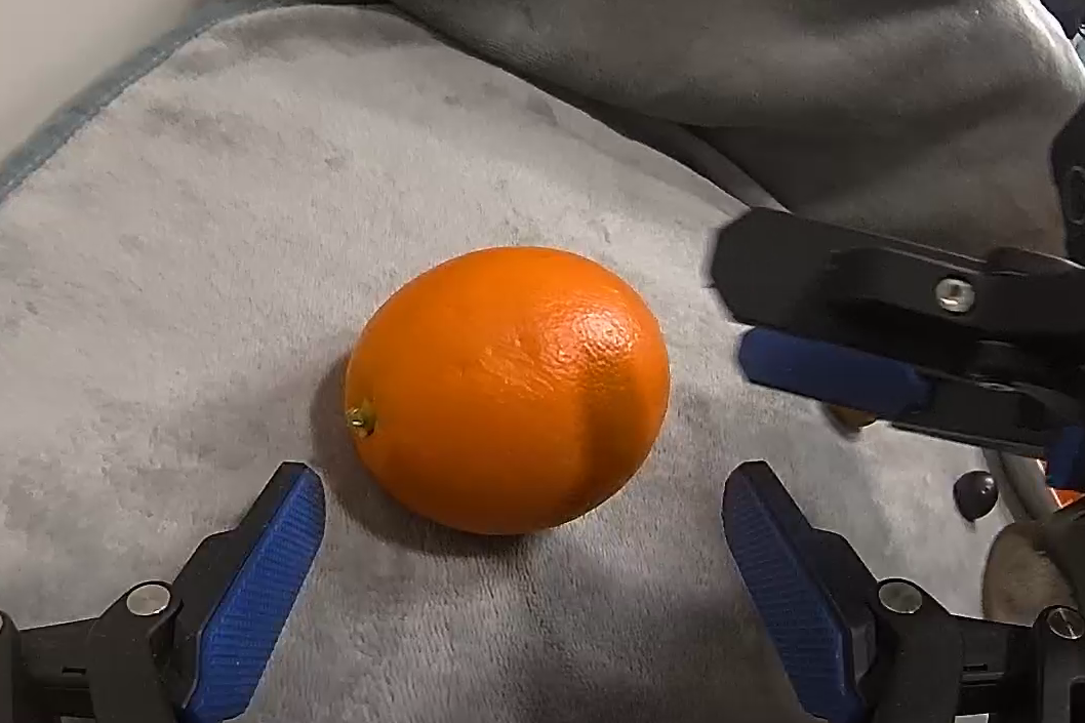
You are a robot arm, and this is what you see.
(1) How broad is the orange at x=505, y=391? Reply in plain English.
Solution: For the orange at x=505, y=391, the width is 2.6 inches.
